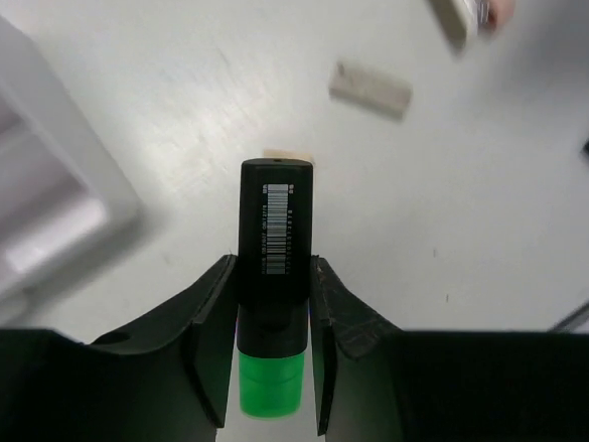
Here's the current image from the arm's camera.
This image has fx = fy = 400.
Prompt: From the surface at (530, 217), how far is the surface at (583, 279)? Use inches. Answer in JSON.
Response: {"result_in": 2.6}

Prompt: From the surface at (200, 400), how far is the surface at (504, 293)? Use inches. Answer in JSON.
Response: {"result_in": 11.1}

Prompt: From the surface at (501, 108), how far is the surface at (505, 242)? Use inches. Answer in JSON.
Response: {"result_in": 3.9}

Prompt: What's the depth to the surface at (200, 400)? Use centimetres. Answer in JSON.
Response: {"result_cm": 7.6}

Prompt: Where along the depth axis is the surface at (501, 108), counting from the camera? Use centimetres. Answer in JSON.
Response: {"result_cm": 28.9}

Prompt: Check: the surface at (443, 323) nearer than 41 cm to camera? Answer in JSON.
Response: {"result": true}

